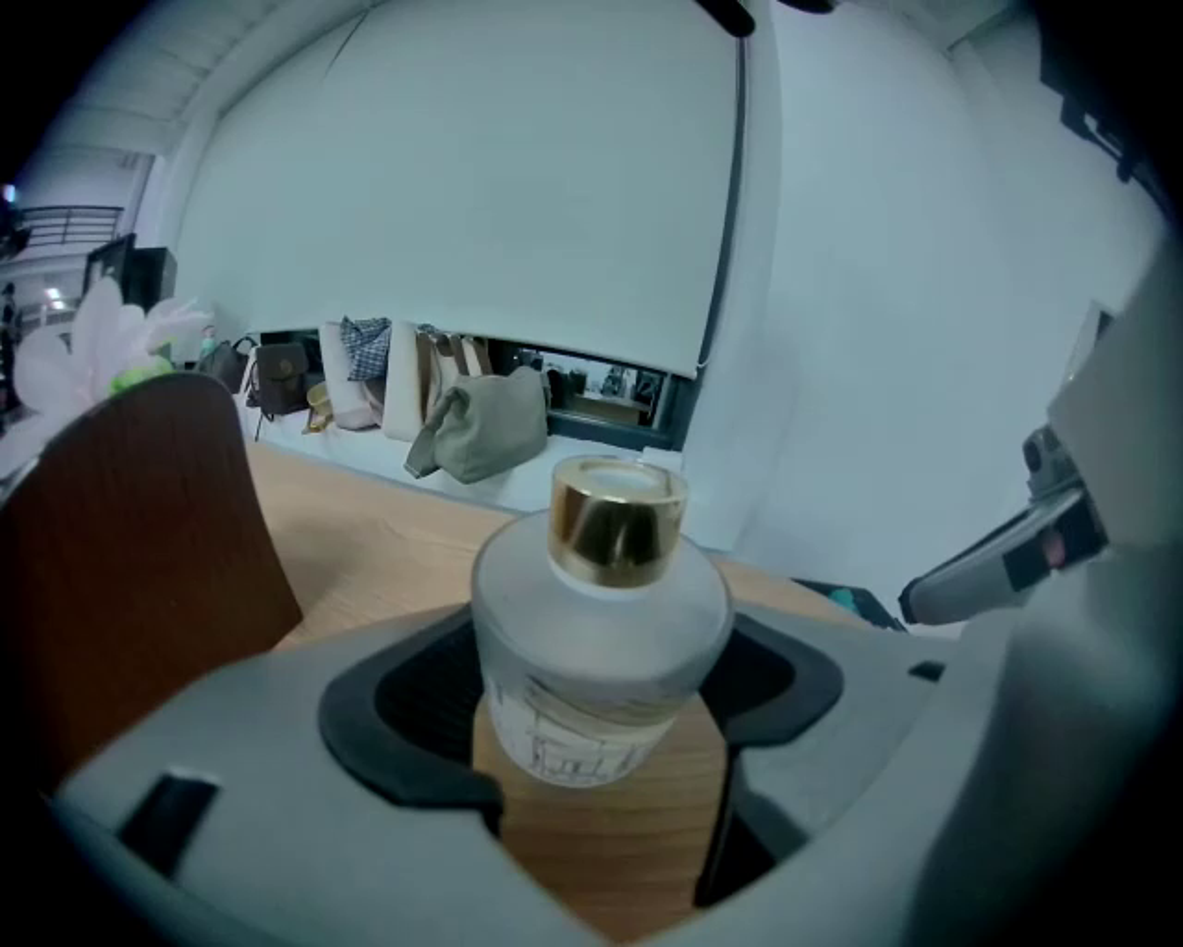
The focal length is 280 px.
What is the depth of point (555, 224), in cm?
52.8
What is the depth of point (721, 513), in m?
0.528
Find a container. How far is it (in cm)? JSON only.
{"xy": [601, 639], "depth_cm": 7.3}
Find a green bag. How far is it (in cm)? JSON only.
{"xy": [477, 420], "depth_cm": 41.3}
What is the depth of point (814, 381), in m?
0.432
